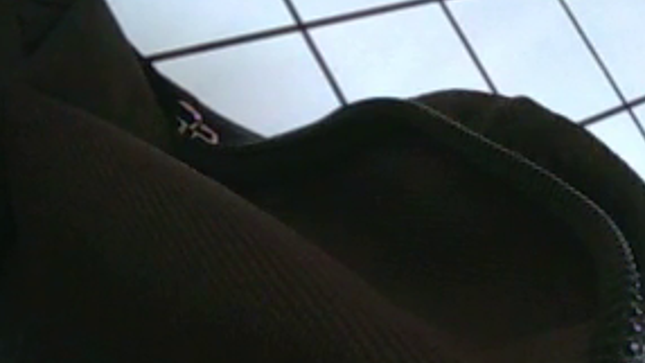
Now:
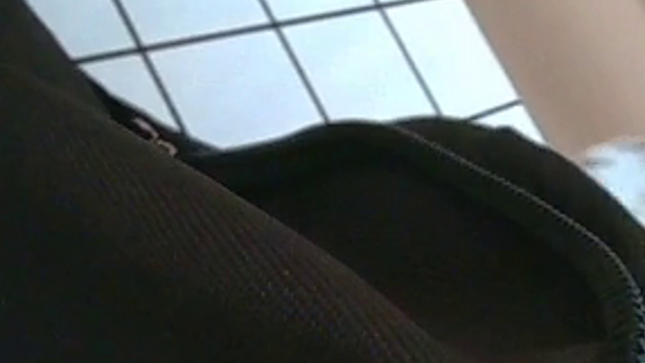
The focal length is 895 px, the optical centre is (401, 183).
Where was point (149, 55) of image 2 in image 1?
[310, 32]
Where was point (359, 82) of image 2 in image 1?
[527, 54]
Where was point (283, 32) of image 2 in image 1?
[447, 5]
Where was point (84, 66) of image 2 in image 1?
[243, 45]
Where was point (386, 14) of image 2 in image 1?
out of view
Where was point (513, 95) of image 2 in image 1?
out of view
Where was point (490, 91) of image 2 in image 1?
out of view
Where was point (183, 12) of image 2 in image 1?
out of view
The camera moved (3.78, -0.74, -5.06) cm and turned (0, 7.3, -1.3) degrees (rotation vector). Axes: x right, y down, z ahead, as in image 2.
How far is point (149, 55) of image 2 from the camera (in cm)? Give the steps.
Match in image 1: (310, 32)
Lens distortion: small
Corrected for the turn = (310, 32) rotated by (0, -7.3, 1.3) degrees = (196, 25)
Shift in x = 196 - 149 = 47 px
Pixels from centre = 196 - 401 = -205 px
Depth = (focal length * move right - pixels from centre * move ahead) / shift = (895 * 3.78 - (-205) * (-5.06)) / 47 = (3383.1 - 1037.3) / 47 = 2345.8 / 47 = 49.9 cm
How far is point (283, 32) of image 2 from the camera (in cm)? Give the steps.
Match in image 1: (447, 5)
Lens distortion: small
Corrected for the turn = (447, 5) rotated by (0, -7.3, 1.3) degrees = (337, 5)
Shift in x = 337 - 283 = 54 px
Pixels from centre = 337 - 401 = -64 px
Depth = (focal length * move right - pixels from centre * move ahead) / shift = (895 * 3.78 - (-64) * (-5.06)) / 54 = (3383.1 - 323.84) / 54 = 3059.26 / 54 = 56.7 cm
